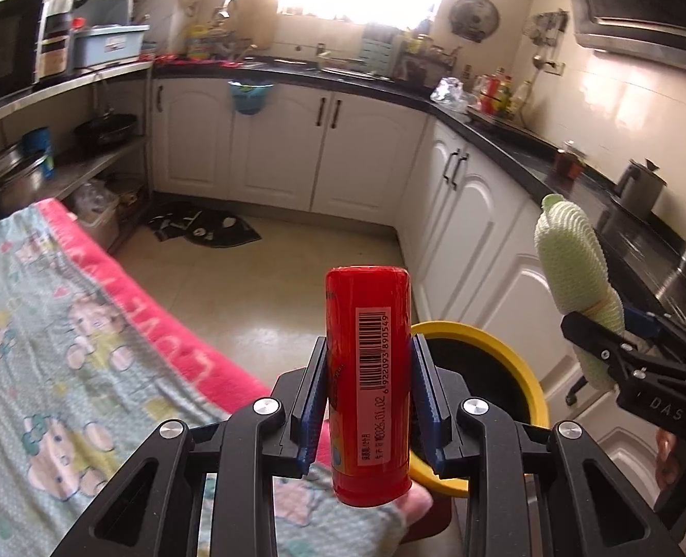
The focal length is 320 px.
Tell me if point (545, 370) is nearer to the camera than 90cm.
yes
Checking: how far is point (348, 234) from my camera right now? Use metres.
1.577m
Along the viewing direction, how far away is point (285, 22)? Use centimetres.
131.4cm
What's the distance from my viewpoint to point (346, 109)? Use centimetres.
117.0cm
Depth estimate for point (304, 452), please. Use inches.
2.7in
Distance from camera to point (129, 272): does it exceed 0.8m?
yes
